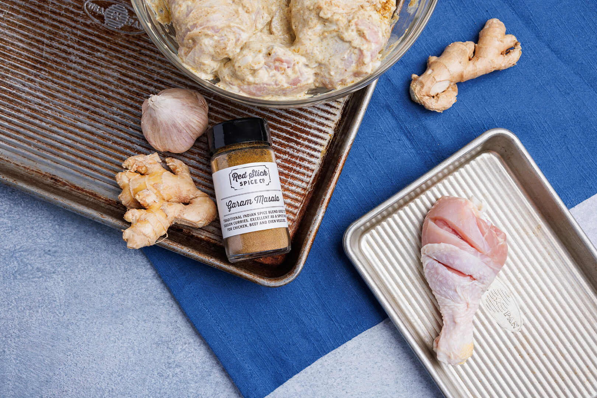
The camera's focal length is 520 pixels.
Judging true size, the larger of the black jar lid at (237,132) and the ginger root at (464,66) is the ginger root.
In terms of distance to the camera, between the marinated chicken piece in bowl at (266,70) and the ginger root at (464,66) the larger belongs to the ginger root.
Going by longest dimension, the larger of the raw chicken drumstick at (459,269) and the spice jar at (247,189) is the raw chicken drumstick.
